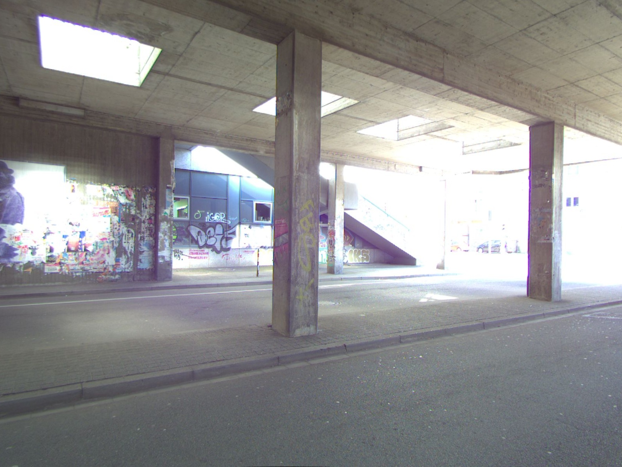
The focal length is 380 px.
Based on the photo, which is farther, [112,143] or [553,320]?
[112,143]

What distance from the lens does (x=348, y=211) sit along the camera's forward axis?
18753mm

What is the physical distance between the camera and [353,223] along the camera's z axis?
2020 cm

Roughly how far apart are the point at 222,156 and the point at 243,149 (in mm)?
3292

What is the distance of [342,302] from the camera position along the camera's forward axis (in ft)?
27.7

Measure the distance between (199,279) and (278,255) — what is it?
300 inches

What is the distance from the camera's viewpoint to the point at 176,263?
1590 centimetres

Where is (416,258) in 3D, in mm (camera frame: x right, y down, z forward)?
(5871, 1316, 21674)

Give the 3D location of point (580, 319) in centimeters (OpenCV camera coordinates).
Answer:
(497, 153, 737)

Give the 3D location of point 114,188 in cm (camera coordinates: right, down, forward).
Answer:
(-603, -133, 1140)

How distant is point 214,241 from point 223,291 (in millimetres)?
7041

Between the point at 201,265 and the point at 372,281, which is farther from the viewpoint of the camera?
the point at 201,265

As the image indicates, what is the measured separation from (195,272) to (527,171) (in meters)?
10.9

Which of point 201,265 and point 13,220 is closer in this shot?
point 13,220

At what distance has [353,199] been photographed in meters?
17.4

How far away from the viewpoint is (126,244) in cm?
1162

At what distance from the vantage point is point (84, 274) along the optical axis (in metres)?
11.0

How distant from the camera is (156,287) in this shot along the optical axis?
1070 cm

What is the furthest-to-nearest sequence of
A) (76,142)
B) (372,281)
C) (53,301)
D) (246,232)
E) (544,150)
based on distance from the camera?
(246,232), (372,281), (76,142), (544,150), (53,301)

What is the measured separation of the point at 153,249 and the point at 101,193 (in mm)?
2214

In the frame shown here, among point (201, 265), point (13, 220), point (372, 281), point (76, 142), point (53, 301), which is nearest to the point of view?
point (53, 301)

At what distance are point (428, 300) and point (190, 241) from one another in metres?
11.1

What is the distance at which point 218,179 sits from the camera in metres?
16.9
